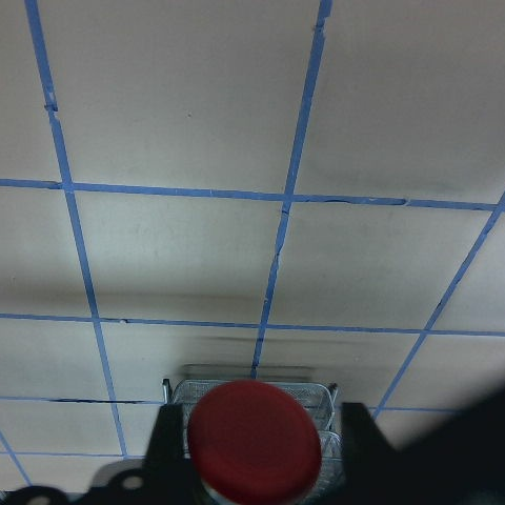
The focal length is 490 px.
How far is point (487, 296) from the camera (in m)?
0.652
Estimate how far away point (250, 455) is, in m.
0.121
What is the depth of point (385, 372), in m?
0.792
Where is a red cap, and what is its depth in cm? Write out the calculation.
Location: (254, 442)
Edges: (188, 442), (319, 442)
Span in the image = 319 − 188 = 131 px
Actual span ≈ 3.4 cm
Distance = focal length × actual span ÷ span in the image = 490 × 3.4 ÷ 131 = 12.7 cm
